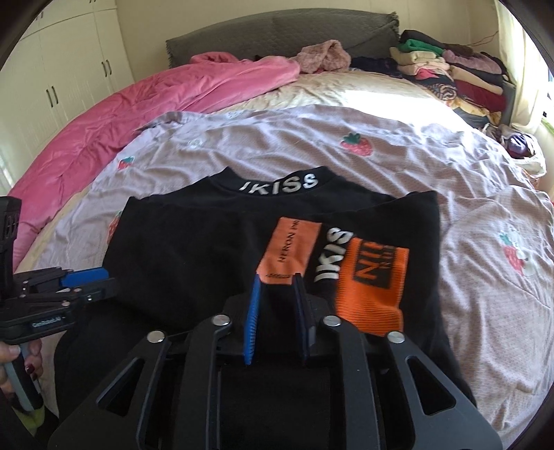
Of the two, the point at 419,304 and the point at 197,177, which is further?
the point at 197,177

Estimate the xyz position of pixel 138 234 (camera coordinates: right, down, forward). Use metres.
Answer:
(-0.159, 0.009, 0.211)

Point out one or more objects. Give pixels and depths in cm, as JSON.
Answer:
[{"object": "black shirt", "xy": [194, 249], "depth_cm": 19.7}]

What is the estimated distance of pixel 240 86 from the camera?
69.5cm

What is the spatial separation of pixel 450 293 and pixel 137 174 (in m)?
0.542

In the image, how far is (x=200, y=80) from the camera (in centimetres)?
65.1

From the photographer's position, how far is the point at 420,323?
123mm

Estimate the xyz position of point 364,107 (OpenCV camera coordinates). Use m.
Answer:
(0.259, -0.348, 0.510)

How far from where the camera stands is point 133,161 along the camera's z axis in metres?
0.480

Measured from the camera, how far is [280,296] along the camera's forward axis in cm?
16.0

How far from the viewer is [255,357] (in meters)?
0.135

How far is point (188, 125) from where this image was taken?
504mm

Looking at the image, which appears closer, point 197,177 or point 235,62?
point 197,177

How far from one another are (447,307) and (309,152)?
0.281 metres

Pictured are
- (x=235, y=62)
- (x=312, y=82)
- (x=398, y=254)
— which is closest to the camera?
(x=398, y=254)

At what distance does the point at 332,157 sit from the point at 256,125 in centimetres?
16.9

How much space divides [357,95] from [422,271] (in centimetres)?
74.2

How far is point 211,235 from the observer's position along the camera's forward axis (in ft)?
0.684
